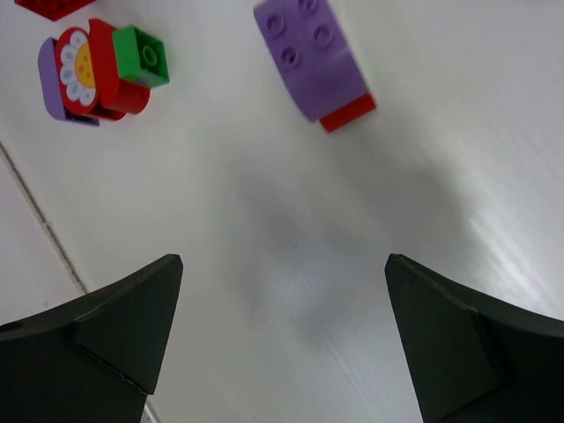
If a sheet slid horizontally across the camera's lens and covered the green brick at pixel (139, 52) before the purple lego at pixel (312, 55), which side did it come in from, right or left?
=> Left.
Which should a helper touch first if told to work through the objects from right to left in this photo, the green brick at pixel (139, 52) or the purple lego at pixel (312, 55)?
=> The purple lego.
